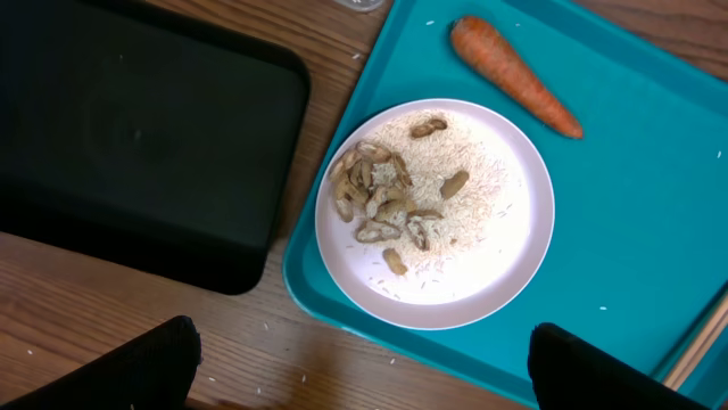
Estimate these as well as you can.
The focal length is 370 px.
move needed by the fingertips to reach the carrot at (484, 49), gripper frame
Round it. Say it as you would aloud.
Right by eight centimetres, up by six centimetres and forward by twenty-one centimetres.

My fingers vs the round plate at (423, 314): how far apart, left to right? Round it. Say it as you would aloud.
Right by five centimetres.

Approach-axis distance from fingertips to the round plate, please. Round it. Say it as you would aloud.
Seventeen centimetres.

